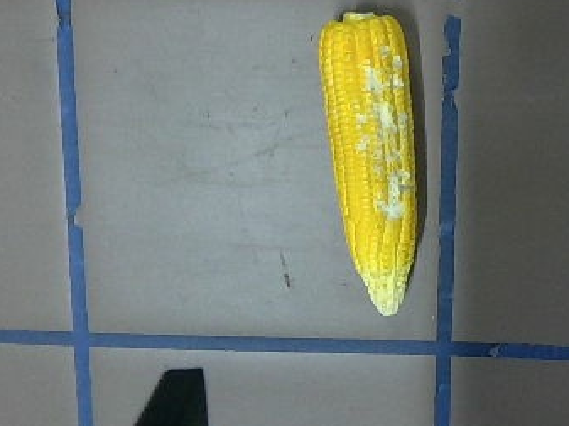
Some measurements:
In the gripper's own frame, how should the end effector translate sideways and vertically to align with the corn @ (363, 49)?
Left by 0.8 inches and up by 2.2 inches.
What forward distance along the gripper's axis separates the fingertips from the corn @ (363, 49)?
11.6 inches.
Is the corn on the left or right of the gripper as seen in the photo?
Left.
